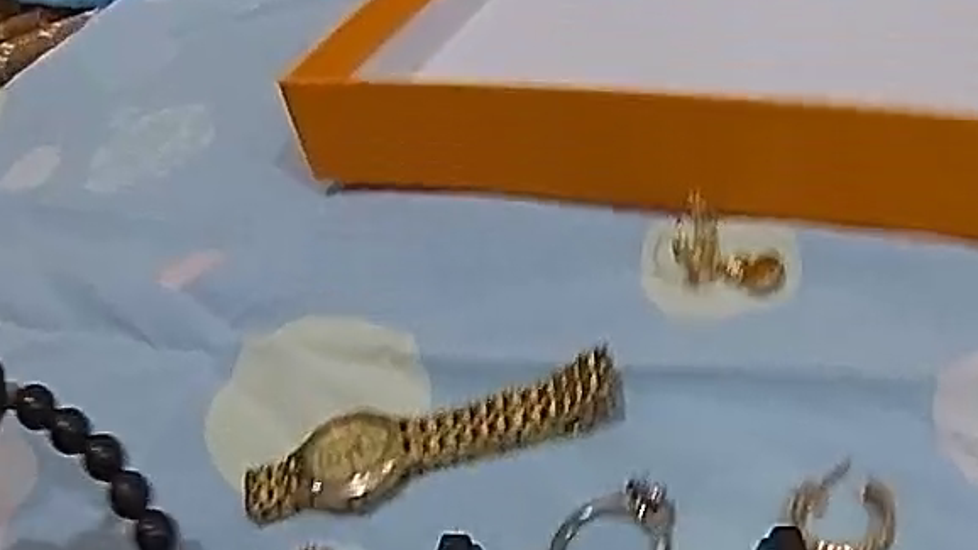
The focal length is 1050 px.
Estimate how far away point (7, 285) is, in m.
0.278
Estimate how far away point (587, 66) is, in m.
0.302
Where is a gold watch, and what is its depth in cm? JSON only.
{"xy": [354, 459], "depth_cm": 19.6}
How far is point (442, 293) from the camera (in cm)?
23.4
